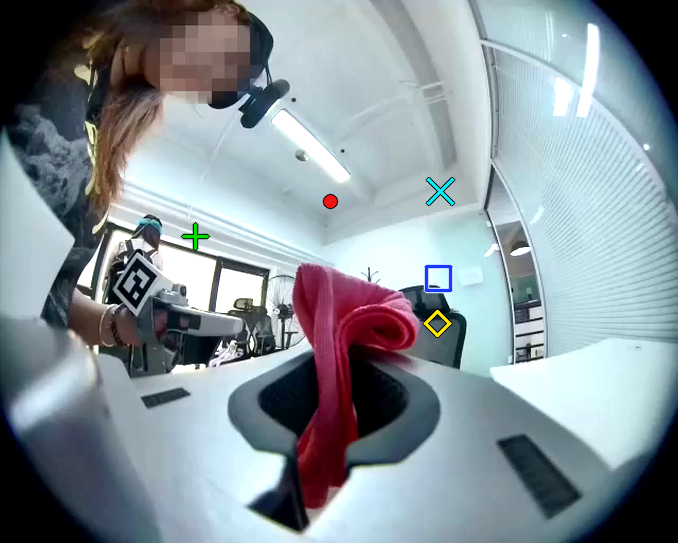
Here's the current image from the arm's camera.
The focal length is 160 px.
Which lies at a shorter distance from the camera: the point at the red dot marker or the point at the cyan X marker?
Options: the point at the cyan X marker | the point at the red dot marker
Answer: the point at the cyan X marker
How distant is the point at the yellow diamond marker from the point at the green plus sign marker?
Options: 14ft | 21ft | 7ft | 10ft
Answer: 10ft
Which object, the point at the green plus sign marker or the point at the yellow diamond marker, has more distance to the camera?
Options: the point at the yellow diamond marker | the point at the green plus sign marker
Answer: the point at the green plus sign marker
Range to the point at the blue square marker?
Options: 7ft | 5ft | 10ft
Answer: 7ft
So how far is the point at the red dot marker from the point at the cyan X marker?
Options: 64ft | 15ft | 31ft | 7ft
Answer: 7ft
